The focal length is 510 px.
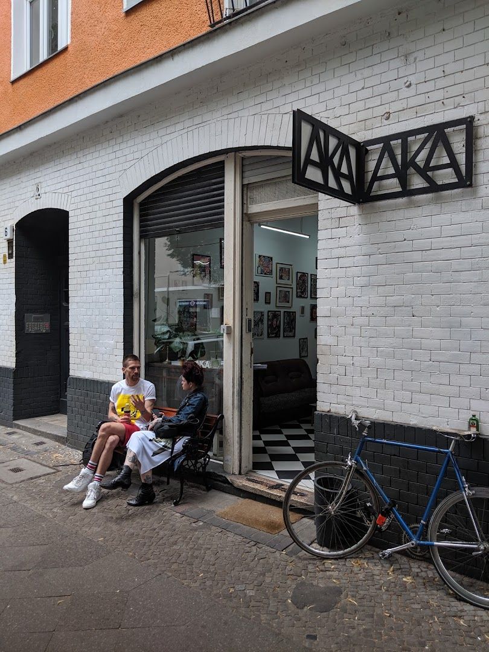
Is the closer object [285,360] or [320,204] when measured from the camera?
[320,204]

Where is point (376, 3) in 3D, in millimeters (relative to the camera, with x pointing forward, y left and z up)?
(3855, -1007, 2463)

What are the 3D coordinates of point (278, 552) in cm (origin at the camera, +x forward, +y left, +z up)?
(388, -26, -174)

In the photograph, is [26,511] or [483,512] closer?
[483,512]

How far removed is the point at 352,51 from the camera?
414 cm

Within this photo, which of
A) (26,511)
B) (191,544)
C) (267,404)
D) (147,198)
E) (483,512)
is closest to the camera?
(483,512)

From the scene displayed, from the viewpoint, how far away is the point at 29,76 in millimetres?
7734

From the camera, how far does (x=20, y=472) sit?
5.88 m

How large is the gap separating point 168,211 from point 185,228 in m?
0.34

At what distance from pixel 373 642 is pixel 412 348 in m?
1.94

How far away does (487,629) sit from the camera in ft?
9.61

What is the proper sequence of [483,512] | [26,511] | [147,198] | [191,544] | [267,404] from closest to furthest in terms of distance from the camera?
1. [483,512]
2. [191,544]
3. [26,511]
4. [147,198]
5. [267,404]

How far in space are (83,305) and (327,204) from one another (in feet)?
12.8

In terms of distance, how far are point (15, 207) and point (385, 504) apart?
7.19 meters

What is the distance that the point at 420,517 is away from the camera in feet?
12.1

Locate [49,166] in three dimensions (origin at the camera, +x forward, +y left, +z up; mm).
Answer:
(7371, 2851, 2331)

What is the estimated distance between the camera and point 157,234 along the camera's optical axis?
6164 millimetres

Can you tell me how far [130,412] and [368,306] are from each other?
2865 millimetres

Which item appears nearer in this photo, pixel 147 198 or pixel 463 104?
pixel 463 104

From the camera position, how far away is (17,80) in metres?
7.99

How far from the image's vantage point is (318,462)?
4246mm

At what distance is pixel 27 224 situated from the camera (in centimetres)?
813

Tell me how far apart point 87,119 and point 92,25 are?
128cm
